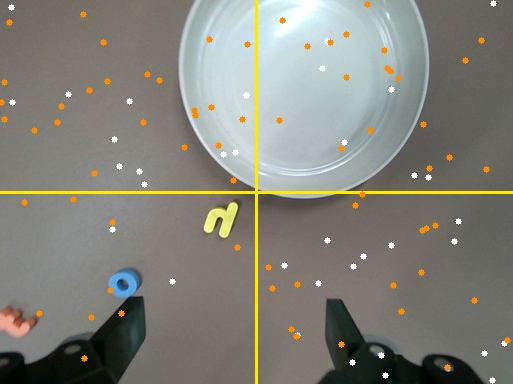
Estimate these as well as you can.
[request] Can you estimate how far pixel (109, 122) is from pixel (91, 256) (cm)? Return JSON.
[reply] {"value_cm": 12.2}
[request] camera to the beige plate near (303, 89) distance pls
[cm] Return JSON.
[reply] {"value_cm": 26.5}
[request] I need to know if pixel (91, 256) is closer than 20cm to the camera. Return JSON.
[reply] {"value": false}
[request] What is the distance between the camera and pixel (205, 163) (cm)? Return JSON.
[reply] {"value_cm": 27.4}
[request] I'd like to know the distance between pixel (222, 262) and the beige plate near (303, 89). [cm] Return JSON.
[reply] {"value_cm": 17.2}
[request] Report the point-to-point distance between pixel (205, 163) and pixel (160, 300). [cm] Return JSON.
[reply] {"value_cm": 13.7}
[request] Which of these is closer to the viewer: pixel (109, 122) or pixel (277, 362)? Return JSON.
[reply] {"value": "pixel (109, 122)"}
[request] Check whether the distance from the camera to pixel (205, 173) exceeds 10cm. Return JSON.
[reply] {"value": true}
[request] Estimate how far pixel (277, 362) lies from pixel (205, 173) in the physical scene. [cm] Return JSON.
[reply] {"value_cm": 20.4}
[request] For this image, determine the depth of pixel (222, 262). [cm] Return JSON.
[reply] {"value_cm": 29.0}
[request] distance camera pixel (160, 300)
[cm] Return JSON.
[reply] {"value_cm": 29.3}
